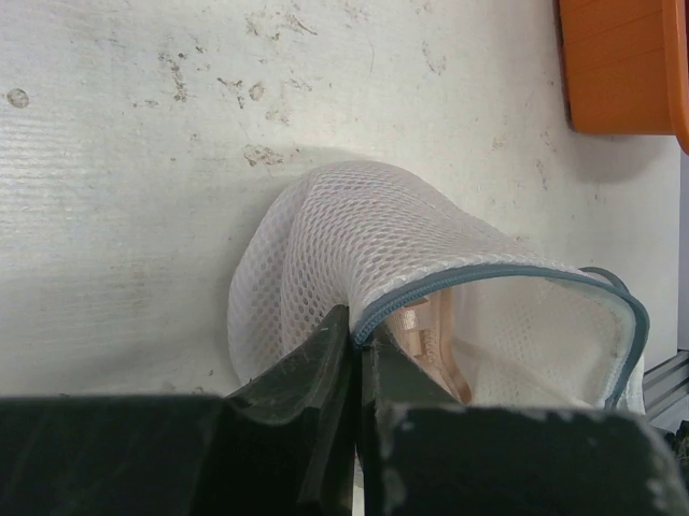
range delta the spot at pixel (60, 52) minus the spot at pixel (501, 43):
-6.7 in
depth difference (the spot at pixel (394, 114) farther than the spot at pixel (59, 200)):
4.1 in
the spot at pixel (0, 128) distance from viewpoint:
7.1 in
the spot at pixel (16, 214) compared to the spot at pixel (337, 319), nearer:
The spot at pixel (337, 319)
